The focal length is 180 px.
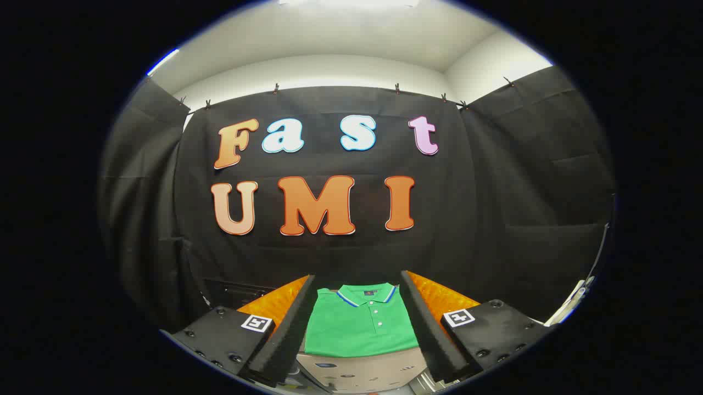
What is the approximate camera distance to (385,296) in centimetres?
43.0

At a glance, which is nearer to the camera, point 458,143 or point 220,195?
point 220,195

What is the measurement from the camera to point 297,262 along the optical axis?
0.801m

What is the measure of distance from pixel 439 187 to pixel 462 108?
2.906ft

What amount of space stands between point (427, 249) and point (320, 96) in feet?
4.024

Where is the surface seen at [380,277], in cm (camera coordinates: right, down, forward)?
(12.8, 47.5, 86.8)

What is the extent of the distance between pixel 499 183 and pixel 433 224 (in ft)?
1.869

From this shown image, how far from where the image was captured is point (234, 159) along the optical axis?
2.457 feet

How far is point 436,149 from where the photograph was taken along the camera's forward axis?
1003mm

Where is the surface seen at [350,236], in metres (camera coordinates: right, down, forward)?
(-0.032, 0.200, 0.855)

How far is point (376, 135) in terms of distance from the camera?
0.930 meters

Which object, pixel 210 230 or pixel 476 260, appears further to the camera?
pixel 476 260

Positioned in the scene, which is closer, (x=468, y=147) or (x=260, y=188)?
(x=260, y=188)

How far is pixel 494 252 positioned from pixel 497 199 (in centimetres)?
40.6

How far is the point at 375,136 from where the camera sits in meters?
0.928

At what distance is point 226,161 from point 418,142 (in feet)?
3.668

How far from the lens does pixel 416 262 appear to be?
90.8 centimetres

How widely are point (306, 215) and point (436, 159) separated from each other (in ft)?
2.754

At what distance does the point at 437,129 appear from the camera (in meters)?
1.021

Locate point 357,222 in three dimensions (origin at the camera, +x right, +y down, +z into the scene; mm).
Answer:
(6, 123, 866)

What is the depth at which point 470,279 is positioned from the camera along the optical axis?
3.111 feet
